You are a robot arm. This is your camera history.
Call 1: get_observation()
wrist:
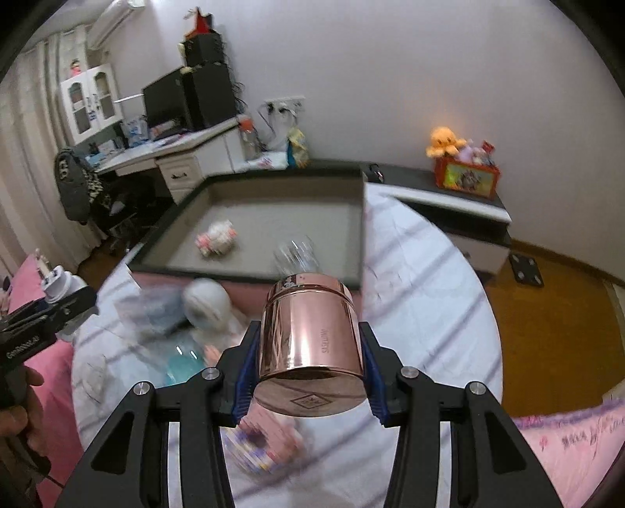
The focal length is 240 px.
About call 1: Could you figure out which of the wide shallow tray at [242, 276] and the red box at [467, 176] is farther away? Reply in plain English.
Of the wide shallow tray at [242, 276] and the red box at [467, 176], the more remote from the camera is the red box.
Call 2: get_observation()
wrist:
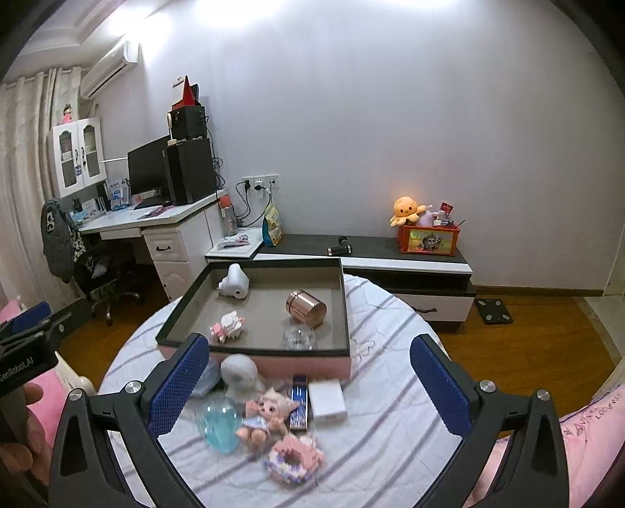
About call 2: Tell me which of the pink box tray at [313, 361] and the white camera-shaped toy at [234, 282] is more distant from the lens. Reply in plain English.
Given the pink box tray at [313, 361] and the white camera-shaped toy at [234, 282], the farther one from the lens is the white camera-shaped toy.
